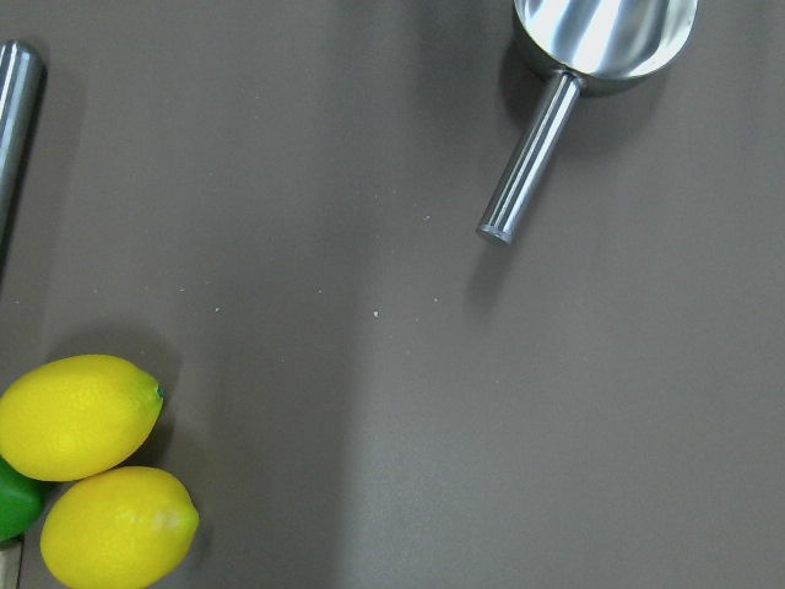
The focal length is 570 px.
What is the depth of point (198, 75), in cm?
34.6
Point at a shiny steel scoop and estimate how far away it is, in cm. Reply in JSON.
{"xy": [593, 48], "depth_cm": 31.1}
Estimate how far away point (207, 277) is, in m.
0.347
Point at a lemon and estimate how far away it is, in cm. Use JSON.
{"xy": [77, 414], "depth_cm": 29.6}
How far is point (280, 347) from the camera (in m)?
0.346
